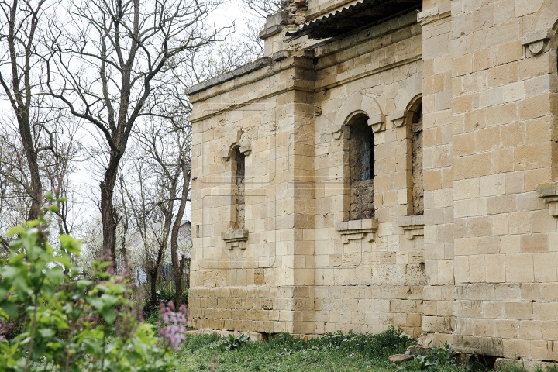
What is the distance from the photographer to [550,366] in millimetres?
8164

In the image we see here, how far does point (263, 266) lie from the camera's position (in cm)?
1428

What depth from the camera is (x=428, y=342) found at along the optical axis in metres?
10.4

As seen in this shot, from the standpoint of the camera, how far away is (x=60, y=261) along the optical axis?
14.1 feet

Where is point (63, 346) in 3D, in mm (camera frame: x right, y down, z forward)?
(-1368, 1015, 4484)

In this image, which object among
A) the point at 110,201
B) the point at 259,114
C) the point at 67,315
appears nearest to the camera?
the point at 67,315

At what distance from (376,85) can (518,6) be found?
4.12m

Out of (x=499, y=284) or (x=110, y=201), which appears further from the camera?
(x=110, y=201)

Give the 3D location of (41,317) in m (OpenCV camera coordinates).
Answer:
(-1.49, 0.82, 4.43)

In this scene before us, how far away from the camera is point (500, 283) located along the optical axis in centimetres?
880

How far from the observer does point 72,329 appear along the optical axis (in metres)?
4.43

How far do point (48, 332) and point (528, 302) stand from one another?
6.06 m

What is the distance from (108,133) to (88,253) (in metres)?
11.8

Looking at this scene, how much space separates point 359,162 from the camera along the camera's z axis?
1337cm

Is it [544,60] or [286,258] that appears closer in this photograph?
[544,60]

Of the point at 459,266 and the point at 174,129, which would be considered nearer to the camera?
the point at 459,266

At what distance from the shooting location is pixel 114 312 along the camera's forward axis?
4.46 metres

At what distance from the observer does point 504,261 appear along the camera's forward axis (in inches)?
346

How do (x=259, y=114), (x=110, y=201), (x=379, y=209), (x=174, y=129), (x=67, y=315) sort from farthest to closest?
(x=174, y=129) → (x=110, y=201) → (x=259, y=114) → (x=379, y=209) → (x=67, y=315)

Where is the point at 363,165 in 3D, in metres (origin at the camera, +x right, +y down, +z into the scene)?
(1.60, -0.39, 13.34)

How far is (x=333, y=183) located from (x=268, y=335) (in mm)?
3304

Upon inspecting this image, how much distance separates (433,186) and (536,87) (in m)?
2.35

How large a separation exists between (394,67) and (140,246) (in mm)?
22144
